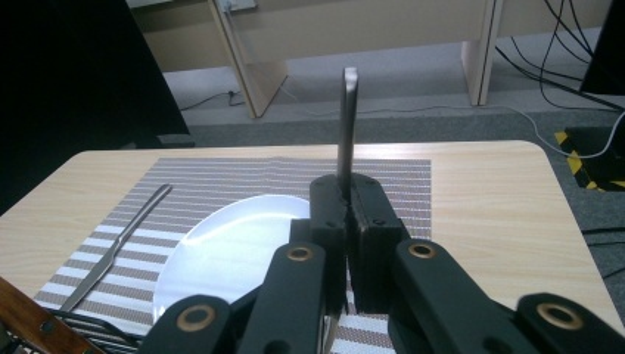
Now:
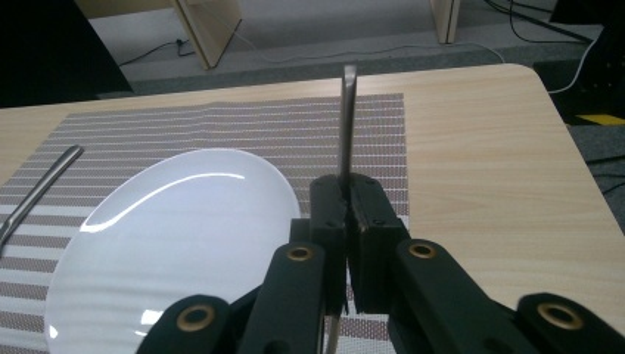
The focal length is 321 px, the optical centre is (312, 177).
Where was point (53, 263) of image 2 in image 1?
[156, 274]
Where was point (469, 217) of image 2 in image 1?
[479, 263]
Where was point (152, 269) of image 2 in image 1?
[229, 284]
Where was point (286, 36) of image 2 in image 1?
[327, 92]
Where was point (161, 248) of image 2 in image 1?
[236, 269]
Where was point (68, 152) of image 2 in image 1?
[161, 189]
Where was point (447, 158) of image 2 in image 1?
[464, 215]
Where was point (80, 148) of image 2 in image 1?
[170, 186]
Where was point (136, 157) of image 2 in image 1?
[214, 196]
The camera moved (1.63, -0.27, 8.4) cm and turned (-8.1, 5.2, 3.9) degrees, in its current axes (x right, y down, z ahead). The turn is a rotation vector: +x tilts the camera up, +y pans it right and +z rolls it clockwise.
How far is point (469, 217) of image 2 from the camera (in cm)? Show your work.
Match in image 1: (479, 263)
Lens distortion: small
Without the rotation = (479, 263) rotated by (8.1, -5.2, -3.9) degrees = (444, 204)
Disparity in x = 444 - 469 = -25 px
Pixels from centre = 444 - 312 = 132 px
Depth = (focal length * move right - pixels from centre * move ahead) / disparity = (321 * 1.63 - 132 * 8.4) / (-25) = (523.23 - 1108.8) / (-25) = -585.57 / (-25) = 23.4 cm
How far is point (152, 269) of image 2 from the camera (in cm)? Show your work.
Match in image 1: (229, 284)
Lens distortion: small
Without the rotation = (229, 284) rotated by (8.1, -5.2, -3.9) degrees = (207, 244)
Disparity in x = 207 - 152 = 55 px
Pixels from centre = 207 - 312 = -105 px
Depth = (focal length * move right - pixels from centre * move ahead) / disparity = (321 * 1.63 - (-105) * 8.4) / 55 = (523.23 - (-882)) / 55 = 1405.23 / 55 = 25.5 cm
